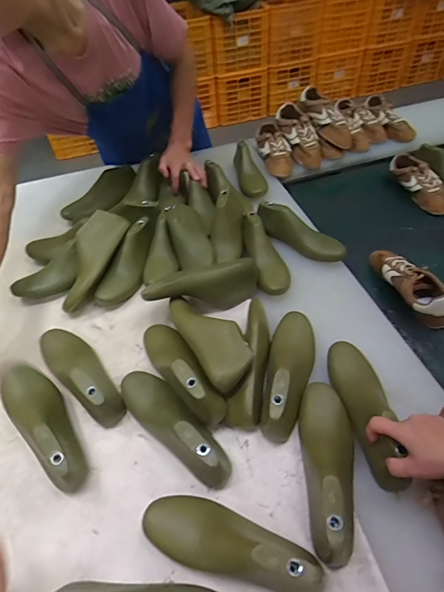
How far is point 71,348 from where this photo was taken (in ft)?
2.217

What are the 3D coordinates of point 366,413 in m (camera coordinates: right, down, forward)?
(0.210, 0.171, 0.534)

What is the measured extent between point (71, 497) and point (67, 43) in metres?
0.802

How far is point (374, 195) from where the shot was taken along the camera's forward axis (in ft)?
3.428

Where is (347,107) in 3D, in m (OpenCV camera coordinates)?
(0.412, -0.620, 1.206)

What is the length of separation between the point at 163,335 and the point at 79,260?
0.261 meters

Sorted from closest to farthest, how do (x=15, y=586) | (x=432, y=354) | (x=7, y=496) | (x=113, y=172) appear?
(x=15, y=586) → (x=7, y=496) → (x=432, y=354) → (x=113, y=172)

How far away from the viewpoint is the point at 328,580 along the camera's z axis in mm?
451

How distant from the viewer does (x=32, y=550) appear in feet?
1.655

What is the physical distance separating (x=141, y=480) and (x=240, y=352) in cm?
24.4

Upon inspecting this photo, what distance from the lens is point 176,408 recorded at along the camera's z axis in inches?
22.25

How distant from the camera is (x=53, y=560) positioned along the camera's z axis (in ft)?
1.617

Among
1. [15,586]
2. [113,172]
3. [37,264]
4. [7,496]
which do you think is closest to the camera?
[15,586]

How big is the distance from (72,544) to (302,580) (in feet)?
1.033

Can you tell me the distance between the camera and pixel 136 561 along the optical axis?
1.589ft

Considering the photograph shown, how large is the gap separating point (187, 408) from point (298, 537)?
226mm

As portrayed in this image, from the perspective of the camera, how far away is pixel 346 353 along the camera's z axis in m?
0.614

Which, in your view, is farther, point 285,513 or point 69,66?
point 69,66

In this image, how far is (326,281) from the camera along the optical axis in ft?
2.523

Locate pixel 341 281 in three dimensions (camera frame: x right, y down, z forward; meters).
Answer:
(0.255, -0.030, 0.781)

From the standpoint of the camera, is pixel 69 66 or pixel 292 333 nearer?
pixel 292 333

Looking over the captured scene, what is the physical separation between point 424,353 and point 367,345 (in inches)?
4.59

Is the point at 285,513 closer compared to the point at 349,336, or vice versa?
the point at 285,513
